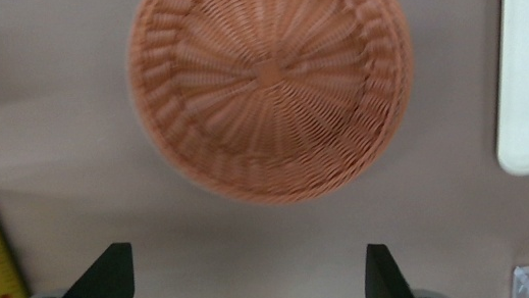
Query: At which pixel can you see the basket, and how far away, in inches? (Use "missing" if it's out of view.)
Result: <270, 67>, 18 inches
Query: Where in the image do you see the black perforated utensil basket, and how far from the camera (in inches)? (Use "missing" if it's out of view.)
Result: missing
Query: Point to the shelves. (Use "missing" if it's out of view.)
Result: missing
